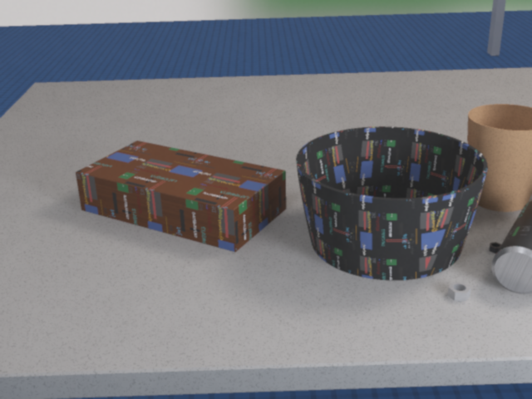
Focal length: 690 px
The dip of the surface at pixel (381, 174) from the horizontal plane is 80°.
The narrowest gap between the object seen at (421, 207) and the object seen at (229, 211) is 4.3 cm.
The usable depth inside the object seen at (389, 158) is 10.0 cm.
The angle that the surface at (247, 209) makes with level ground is 90°.
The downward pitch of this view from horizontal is 26°.
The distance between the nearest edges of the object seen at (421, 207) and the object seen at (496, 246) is 2.7 cm.
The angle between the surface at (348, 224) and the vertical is 9°.
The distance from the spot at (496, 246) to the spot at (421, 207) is 15.8 cm.
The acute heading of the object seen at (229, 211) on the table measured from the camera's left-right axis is 30°.
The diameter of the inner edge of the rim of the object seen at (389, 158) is 19.7 cm.
